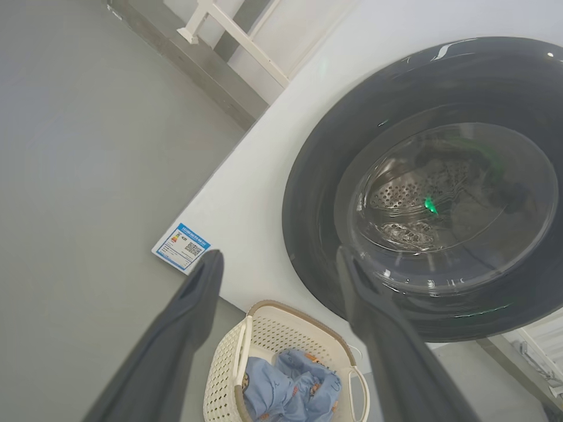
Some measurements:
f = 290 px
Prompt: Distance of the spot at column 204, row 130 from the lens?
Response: 89.6 cm.

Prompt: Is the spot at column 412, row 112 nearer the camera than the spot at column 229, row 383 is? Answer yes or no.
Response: Yes.

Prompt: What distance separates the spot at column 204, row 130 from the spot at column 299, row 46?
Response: 38.8 cm.

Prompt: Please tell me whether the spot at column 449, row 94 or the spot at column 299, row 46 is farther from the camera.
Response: The spot at column 299, row 46.

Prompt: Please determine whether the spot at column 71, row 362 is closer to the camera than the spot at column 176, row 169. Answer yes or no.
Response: Yes.

